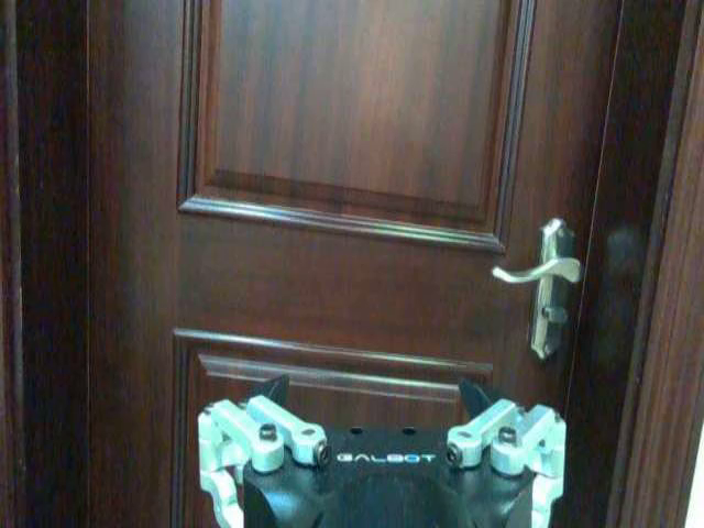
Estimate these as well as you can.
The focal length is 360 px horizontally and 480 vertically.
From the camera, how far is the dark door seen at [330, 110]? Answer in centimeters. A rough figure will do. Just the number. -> 45
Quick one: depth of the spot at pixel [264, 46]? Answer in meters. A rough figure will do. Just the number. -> 0.44
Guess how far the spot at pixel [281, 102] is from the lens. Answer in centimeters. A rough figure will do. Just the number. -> 45
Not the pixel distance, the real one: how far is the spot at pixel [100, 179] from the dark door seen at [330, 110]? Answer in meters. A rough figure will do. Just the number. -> 0.30
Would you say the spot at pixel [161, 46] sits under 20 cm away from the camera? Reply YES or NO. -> NO
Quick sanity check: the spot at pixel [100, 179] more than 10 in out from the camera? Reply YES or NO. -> YES
